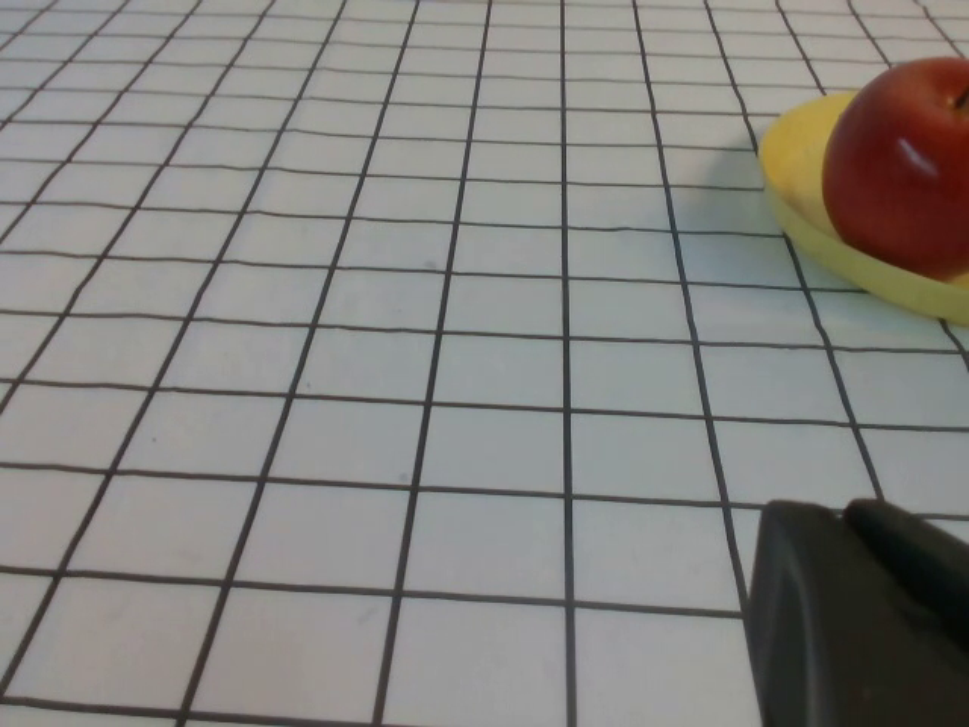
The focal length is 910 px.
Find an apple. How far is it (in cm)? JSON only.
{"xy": [897, 155], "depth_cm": 32.5}
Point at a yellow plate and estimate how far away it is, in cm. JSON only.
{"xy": [792, 150], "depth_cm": 43.5}
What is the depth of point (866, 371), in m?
0.33
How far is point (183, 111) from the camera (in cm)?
49.3
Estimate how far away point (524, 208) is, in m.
0.42
